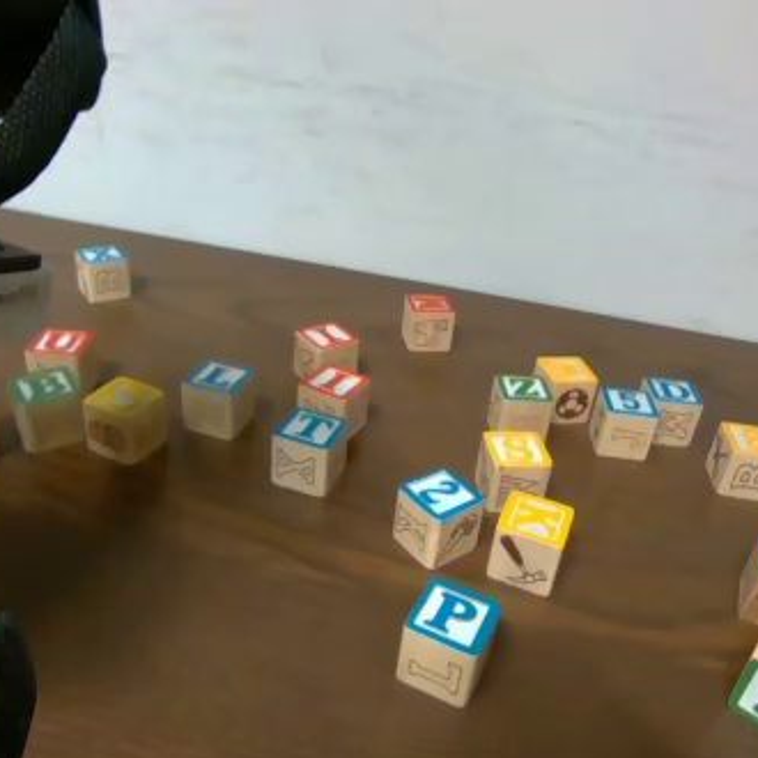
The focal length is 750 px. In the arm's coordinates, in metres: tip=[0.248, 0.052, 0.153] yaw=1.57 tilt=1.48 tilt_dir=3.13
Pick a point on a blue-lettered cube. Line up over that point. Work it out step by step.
Blue-lettered cube: pixel (308, 439)
Going straight down, the gripper lands: below the image
Error right in the image ≈ -0.038 m
Error up in the image ≈ 0.242 m
Image right, in the arm's axes = (cos(yaw), sin(yaw)) = (cos(1.57), sin(1.57)) = (0.001, 1.000)
Image up, in the arm's axes = (-sin(yaw), cos(yaw)) = (-1.000, 0.001)
Move = error right × image right + error up × image up = -0.038 × (0.001, 1.000) + 0.242 × (-1.000, 0.001) = (-0.242, -0.038) m
New position = tip + move = (0.248, 0.052) + (-0.242, -0.038) = (0.006, 0.014) m
Length of the move = √((-0.242)² + (-0.038)²) = 0.245 m
Lined up before the move (within 0.02 m)? 0.245 ≥ 0.02, so no
